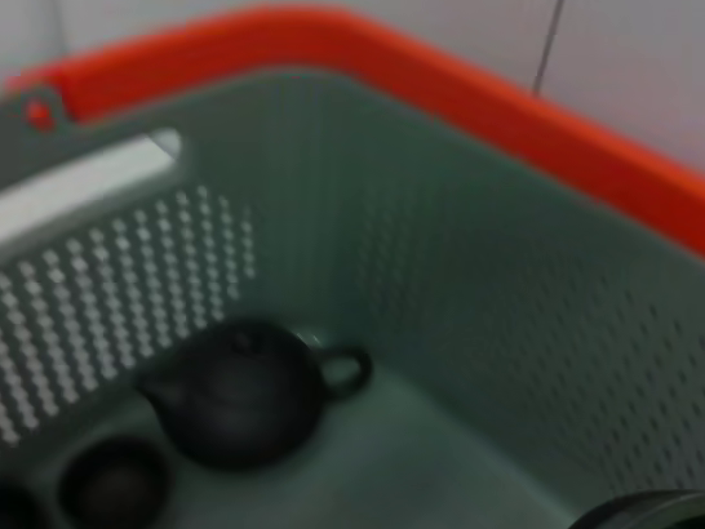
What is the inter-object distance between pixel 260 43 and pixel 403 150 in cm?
7.7

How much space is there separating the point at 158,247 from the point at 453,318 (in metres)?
0.143

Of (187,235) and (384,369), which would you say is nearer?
(187,235)

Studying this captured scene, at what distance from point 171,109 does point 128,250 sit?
6.8 cm

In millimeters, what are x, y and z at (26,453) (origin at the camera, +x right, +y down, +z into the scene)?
(-152, 88, 370)

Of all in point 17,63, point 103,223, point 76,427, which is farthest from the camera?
point 17,63

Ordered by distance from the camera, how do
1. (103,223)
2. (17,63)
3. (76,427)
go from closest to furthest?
(103,223)
(76,427)
(17,63)

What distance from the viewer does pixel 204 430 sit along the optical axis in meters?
0.376

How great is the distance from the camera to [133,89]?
30.8cm

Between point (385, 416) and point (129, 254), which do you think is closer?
point (129, 254)

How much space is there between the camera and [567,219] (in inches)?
12.00

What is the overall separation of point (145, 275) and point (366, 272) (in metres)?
0.111

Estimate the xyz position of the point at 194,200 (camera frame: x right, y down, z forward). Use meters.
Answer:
(-0.069, -0.028, 0.344)

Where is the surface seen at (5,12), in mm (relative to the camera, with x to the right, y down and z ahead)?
(-251, -183, 574)

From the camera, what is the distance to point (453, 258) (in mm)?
356

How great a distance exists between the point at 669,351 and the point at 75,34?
503 millimetres

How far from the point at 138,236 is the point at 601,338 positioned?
20.0 cm

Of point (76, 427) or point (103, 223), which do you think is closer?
point (103, 223)

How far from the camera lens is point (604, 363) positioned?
0.331 m

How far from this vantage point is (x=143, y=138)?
31.1 cm

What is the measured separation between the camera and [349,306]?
42.7 cm

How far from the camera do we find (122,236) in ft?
1.093

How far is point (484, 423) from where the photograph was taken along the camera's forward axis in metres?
0.402
